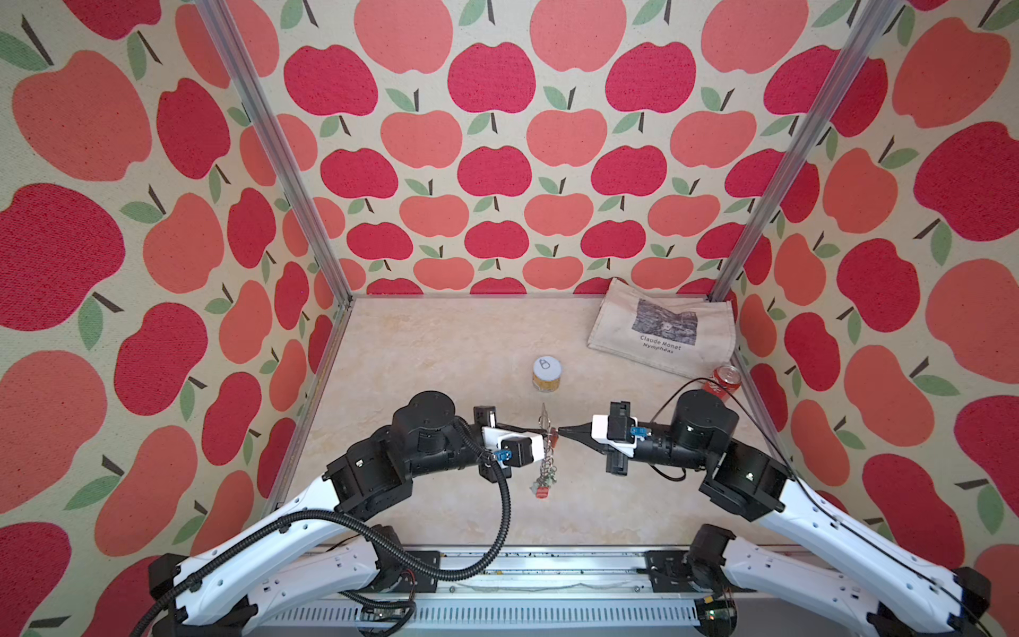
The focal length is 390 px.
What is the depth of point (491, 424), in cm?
53.2
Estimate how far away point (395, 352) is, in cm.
111.6
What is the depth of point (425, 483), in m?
0.873
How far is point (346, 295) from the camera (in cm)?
126.4
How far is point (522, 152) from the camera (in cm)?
95.2
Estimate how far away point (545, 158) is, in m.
0.965
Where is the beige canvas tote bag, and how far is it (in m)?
(691, 336), 1.019 m
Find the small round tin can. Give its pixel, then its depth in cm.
(547, 370), 99.5 cm
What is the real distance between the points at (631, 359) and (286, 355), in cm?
89.4
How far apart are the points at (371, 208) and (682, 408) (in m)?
0.930
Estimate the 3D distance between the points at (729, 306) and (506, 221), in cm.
68.0
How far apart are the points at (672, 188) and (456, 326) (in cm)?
70.2
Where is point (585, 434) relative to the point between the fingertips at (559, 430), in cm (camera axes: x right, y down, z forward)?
3.4, -0.3, -3.2
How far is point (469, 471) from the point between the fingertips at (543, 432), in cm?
12.8
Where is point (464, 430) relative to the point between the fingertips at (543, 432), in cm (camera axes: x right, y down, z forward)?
-11.4, -1.9, -6.2
